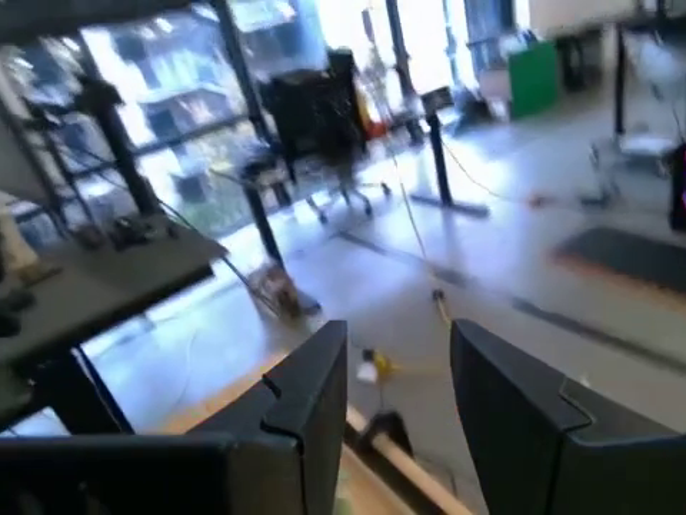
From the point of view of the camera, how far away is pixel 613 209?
9.038ft

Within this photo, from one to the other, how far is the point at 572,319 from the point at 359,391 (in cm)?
99.8

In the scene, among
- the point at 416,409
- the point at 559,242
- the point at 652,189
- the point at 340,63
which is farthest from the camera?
the point at 652,189

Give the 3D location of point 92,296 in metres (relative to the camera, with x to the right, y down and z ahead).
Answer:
(-0.508, 0.080, 0.952)

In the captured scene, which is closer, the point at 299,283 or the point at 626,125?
the point at 299,283

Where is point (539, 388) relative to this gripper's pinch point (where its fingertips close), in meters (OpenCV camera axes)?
(0.016, 0.001, -0.039)

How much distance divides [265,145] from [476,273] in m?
1.41

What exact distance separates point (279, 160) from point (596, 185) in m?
2.14

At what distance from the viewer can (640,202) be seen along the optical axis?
2744mm

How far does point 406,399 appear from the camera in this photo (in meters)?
1.85

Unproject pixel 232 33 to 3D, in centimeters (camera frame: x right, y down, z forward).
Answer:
(-78.8, -159.7, 332.7)

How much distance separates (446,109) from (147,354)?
2.25 meters

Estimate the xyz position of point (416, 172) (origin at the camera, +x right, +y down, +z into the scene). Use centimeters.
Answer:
(65.2, -74.7, 406.4)

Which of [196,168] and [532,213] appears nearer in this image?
[532,213]

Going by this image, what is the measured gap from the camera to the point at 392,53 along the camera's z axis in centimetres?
401.8

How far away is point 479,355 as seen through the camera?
0.09m

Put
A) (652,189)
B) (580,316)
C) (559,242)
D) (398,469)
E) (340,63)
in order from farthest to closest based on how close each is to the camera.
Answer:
1. (652,189)
2. (559,242)
3. (340,63)
4. (580,316)
5. (398,469)

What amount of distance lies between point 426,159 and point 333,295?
2008mm

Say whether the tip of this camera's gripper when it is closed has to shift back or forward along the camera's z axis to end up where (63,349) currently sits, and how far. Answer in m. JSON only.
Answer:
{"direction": "forward", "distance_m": 0.743}

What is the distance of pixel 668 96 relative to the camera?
3.58 m

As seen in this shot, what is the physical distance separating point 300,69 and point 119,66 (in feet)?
5.67

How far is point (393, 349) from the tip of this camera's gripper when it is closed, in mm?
2091

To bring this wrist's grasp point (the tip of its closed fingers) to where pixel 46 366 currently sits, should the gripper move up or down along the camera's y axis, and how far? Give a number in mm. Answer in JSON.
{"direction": "down", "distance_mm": 195}

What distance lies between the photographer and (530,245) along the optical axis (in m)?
2.63

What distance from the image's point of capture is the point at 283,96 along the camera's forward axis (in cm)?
221.4

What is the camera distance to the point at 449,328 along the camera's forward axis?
2183 mm

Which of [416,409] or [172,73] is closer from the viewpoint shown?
[416,409]
